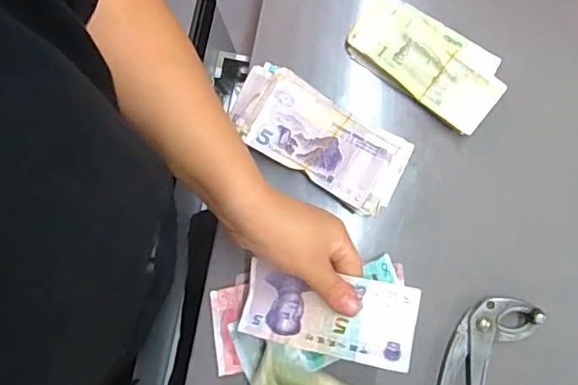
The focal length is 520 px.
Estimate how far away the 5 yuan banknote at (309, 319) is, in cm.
39.2
